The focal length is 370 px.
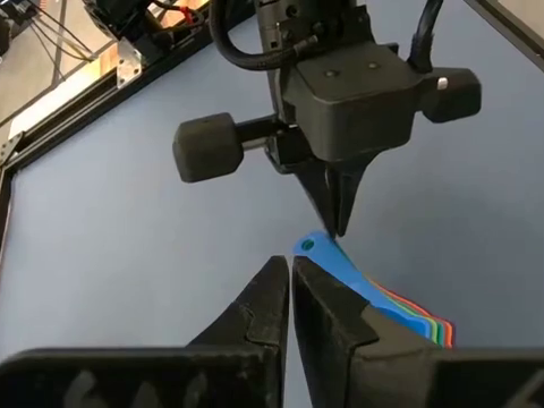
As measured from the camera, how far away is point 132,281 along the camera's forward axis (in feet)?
1.42

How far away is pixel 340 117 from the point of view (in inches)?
6.48

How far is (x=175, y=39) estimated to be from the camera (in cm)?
60.5

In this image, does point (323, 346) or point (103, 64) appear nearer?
point (323, 346)

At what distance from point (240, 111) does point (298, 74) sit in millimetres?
310

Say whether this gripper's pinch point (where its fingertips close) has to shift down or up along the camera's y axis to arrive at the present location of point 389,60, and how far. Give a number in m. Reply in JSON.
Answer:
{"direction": "up", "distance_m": 0.090}

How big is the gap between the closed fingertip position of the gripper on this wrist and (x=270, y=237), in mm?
269

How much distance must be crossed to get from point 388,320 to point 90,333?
1.478 ft

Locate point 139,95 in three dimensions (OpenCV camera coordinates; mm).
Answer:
(-224, -183, 612)

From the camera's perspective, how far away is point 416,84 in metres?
0.17

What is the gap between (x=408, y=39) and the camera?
0.42 metres

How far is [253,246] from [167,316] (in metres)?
0.12

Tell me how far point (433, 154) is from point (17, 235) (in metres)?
0.63

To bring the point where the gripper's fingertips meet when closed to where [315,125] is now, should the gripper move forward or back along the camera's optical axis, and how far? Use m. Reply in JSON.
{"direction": "forward", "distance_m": 0.064}

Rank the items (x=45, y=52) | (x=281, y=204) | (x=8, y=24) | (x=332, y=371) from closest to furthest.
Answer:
(x=332, y=371) → (x=281, y=204) → (x=45, y=52) → (x=8, y=24)

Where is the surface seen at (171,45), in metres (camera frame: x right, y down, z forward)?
(-0.165, -0.259, 0.595)

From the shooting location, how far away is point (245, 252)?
0.38m

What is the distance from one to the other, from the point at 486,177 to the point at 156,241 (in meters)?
0.35

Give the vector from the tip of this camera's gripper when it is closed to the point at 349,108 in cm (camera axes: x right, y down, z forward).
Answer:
(2.9, -6.2, 5.4)

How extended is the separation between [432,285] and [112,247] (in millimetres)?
383

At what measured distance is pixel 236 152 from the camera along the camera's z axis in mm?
220

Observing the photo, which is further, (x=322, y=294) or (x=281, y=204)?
(x=281, y=204)

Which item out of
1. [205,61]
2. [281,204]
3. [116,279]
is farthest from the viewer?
[205,61]

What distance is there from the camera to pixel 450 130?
1.138ft

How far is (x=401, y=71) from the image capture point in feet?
0.57

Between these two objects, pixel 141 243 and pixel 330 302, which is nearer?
pixel 330 302

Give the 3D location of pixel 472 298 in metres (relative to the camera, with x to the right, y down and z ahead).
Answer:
(0.149, 0.071, 0.278)
